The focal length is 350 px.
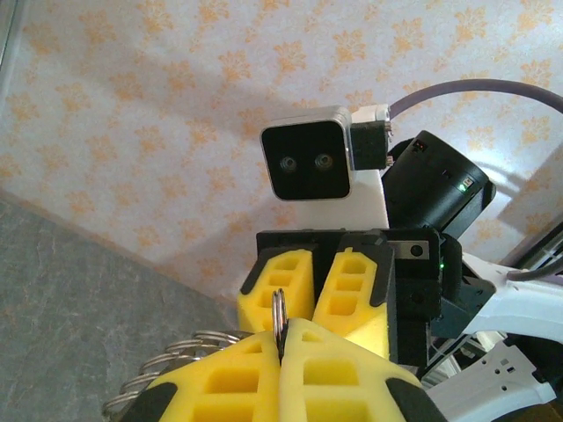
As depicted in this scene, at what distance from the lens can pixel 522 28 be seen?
1.763 ft

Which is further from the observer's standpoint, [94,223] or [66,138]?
[94,223]

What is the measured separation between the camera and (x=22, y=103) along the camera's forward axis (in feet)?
1.950

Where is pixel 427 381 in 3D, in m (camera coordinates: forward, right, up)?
(0.748, 0.328, -0.369)

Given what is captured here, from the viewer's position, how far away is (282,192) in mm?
183

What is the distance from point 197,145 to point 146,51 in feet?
0.559

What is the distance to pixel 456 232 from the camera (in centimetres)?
25.7

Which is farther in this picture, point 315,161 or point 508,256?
point 508,256

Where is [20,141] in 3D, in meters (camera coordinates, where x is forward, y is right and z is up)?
(0.622, -0.466, 0.128)

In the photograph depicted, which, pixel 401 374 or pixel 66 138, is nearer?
pixel 401 374

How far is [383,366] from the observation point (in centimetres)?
6.8

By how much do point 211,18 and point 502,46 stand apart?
466mm

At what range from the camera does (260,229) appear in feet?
2.263

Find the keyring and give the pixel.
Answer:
(278,309)

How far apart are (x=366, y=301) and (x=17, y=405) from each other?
1.480ft

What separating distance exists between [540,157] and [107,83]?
777 mm

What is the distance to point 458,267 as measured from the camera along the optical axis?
10.31 inches

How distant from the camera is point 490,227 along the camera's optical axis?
26.96 inches
